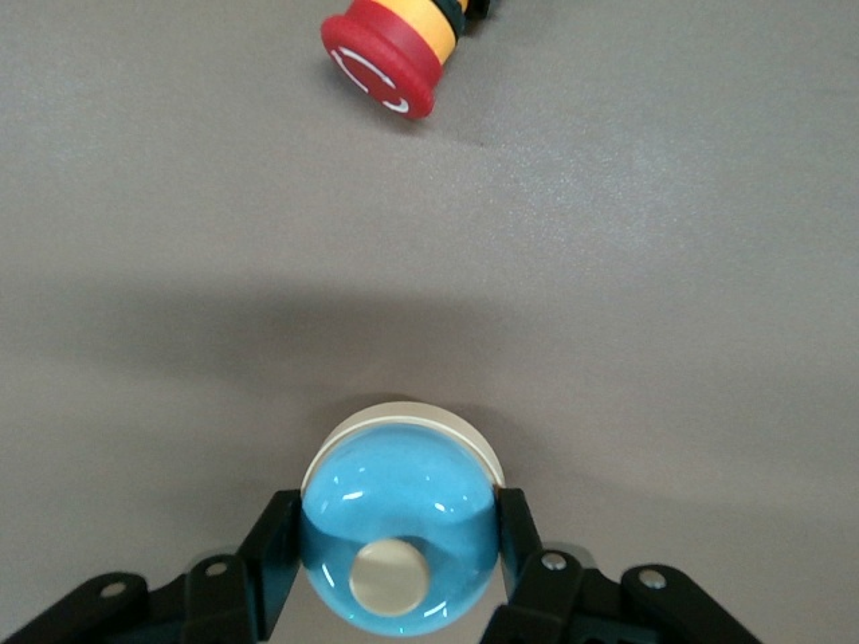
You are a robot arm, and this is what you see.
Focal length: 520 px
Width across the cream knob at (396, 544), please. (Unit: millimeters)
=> 19
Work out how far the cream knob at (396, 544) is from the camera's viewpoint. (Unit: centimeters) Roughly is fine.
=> 12
